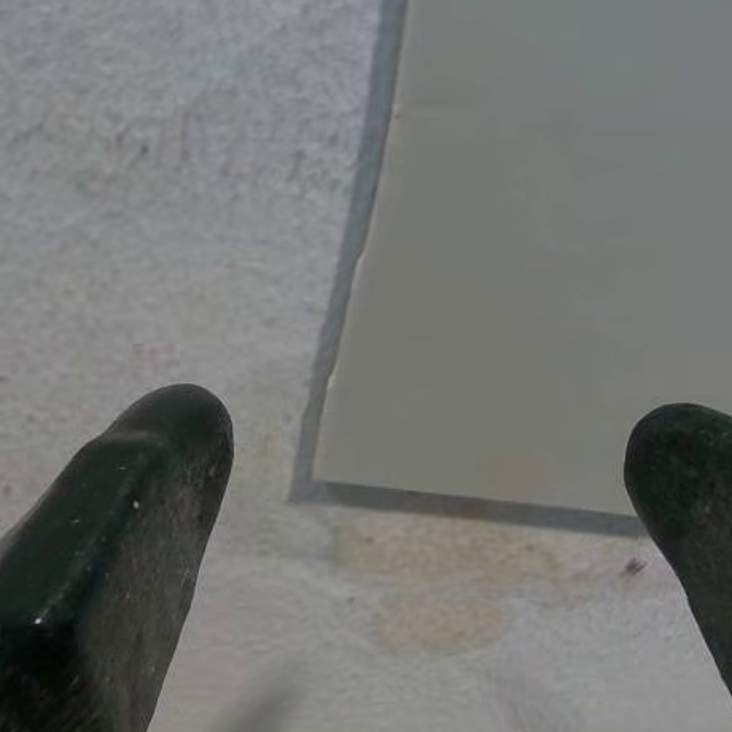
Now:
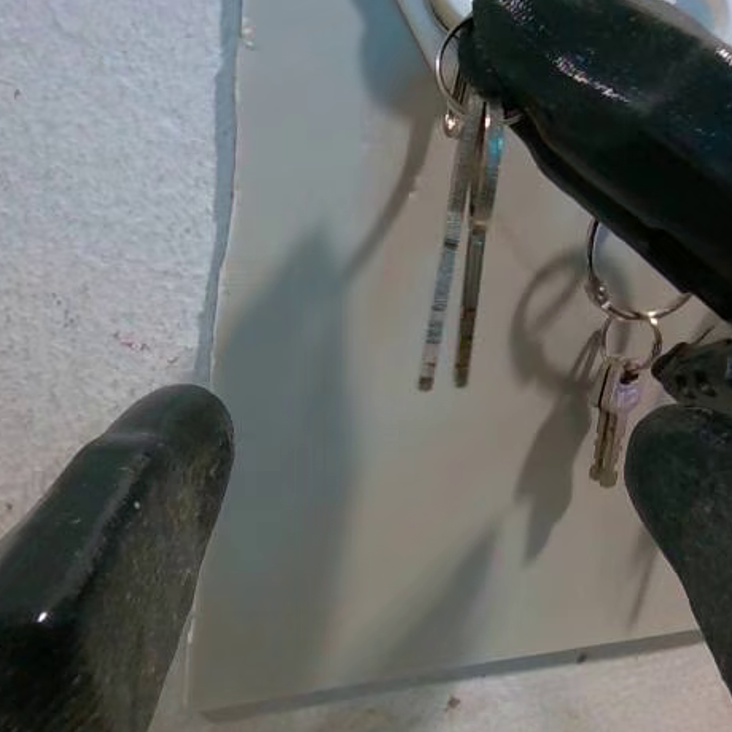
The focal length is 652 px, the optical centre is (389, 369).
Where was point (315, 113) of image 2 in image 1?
out of view
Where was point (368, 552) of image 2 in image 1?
[566, 325]
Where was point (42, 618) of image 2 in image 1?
on the gripper
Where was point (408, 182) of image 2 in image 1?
out of view
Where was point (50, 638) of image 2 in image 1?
on the gripper
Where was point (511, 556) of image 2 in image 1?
out of view
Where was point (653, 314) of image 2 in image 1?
out of view
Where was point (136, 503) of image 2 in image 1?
on the gripper
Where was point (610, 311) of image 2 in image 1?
out of view
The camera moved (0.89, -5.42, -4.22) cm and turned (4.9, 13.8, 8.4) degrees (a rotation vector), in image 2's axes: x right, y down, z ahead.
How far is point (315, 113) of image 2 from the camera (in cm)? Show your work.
Same point in image 1: out of view, so can't triangulate
Estimated depth ~ 14.4 cm
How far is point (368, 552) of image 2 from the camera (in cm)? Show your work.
Same point in image 1: (566, 325)
Lens distortion: small
Corrected for the turn = (566, 325) rotated by (-4.9, -13.8, -8.4) degrees = (401, 368)
Parallax in y = 368 - 552 = -184 px
Pixels from centre = 368 - 369 = -1 px
Depth = (focal length * move down - pixels from centre * move ahead) / parallax = (652 * (-5.42) - (-1) * (-4.22)) / (-184) = (-3533.84 - 4.22) / (-184) = -3538.06 / (-184) = 19.2 cm
